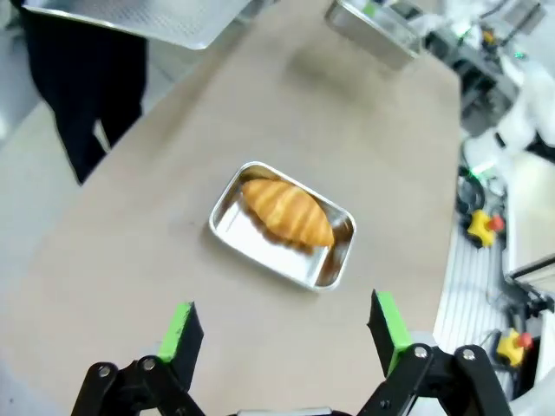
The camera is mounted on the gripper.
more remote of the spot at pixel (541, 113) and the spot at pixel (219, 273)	The spot at pixel (541, 113)
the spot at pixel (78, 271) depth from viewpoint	35.1 centimetres
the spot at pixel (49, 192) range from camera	121.3 centimetres
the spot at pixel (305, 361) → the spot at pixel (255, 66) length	54.1 centimetres
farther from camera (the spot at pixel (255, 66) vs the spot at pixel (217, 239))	The spot at pixel (255, 66)
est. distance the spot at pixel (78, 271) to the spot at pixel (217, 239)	19.8 centimetres
